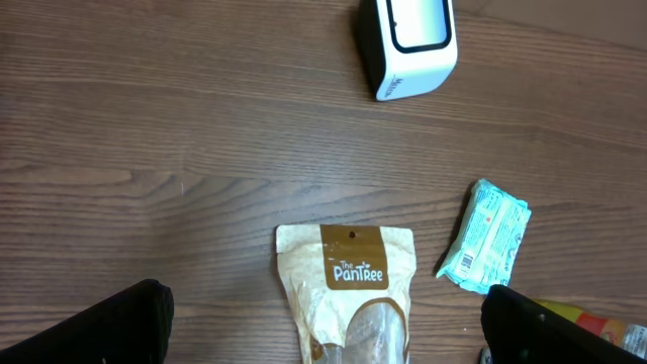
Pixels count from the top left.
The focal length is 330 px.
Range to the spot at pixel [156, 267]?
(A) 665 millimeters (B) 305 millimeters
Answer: (B) 305 millimeters
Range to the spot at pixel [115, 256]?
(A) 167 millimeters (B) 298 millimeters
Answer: (B) 298 millimeters
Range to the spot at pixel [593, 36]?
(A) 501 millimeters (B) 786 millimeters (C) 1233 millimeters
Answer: (A) 501 millimeters
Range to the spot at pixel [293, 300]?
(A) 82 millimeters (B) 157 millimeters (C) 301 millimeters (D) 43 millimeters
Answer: (C) 301 millimeters
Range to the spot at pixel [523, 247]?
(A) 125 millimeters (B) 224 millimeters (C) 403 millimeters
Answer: (C) 403 millimeters
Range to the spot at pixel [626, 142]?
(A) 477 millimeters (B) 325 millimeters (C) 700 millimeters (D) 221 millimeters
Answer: (A) 477 millimeters
